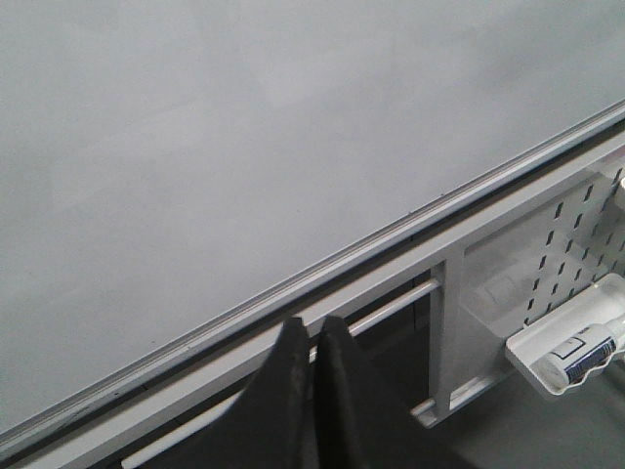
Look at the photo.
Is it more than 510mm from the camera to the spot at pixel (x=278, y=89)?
No
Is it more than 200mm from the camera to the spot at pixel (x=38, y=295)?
Yes
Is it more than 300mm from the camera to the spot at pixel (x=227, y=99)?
No
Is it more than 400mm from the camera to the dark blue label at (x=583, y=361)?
Yes
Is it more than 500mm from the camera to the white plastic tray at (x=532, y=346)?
Yes
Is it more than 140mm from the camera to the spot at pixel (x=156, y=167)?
Yes
